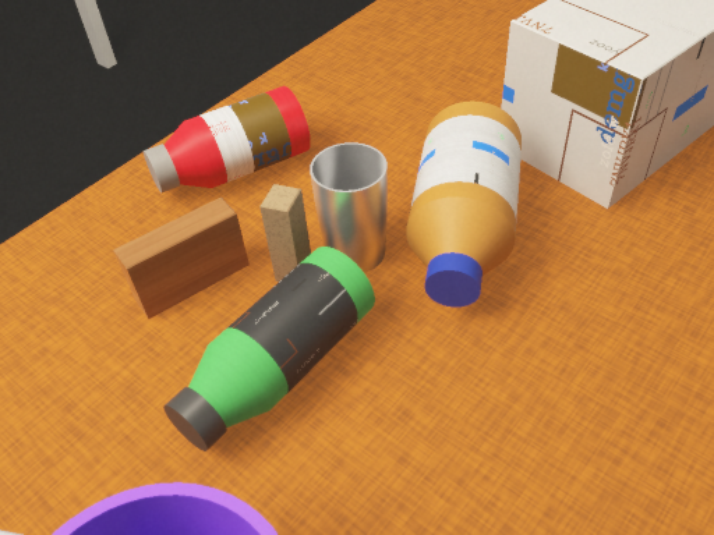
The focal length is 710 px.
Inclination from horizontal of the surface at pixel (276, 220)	90°
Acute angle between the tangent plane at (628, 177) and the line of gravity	0°
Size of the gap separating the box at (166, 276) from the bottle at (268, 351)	1.8 inches
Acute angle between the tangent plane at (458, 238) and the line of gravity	55°
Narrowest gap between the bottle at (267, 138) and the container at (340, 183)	2.8 inches
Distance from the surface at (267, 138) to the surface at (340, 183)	3.0 inches
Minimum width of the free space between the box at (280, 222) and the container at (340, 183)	0.3 inches
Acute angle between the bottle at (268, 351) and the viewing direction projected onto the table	43°
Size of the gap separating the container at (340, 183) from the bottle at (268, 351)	0.7 inches
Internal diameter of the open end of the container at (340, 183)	1.6 inches
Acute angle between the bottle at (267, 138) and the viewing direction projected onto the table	64°
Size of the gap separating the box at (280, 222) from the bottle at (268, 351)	0.3 inches
